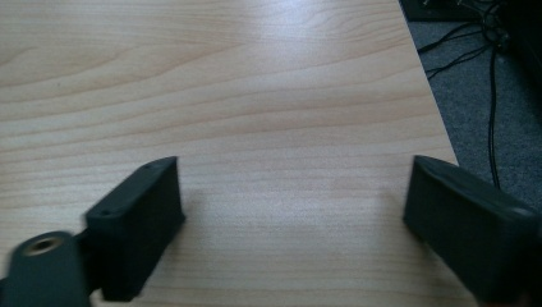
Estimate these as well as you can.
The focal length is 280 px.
The nearer to the camera, of the surface at <60, 159> and the surface at <251, 293>, is the surface at <251, 293>.
Relative to the camera, the surface at <495, 78> is deeper than the surface at <154, 88> by 96.2 centimeters.
Measured from the camera, the surface at <183, 81> is 13.8 centimeters away.
The depth of the surface at <376, 17> exceeds that of the surface at <81, 214> by 5.5 centimeters.
The segment joining the surface at <81, 214> and the surface at <183, 81> has a length of 7.4 centimeters.
